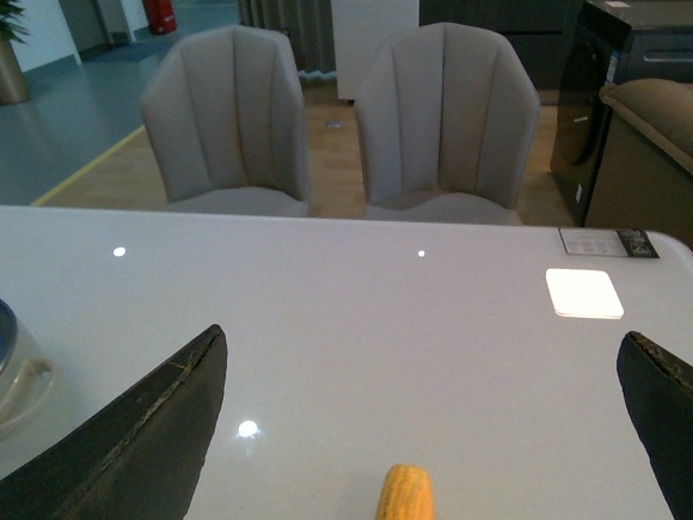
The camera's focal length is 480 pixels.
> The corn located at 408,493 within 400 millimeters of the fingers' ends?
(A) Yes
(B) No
A
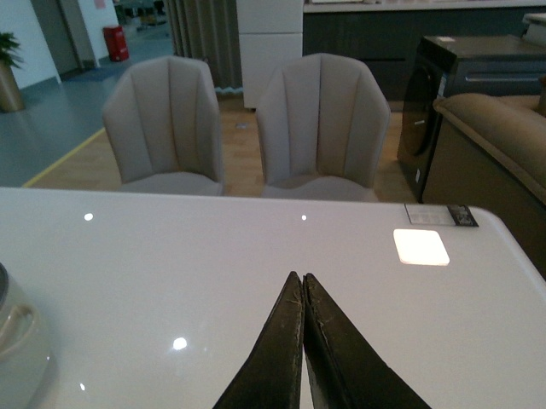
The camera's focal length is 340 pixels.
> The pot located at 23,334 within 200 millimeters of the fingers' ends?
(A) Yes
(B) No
B
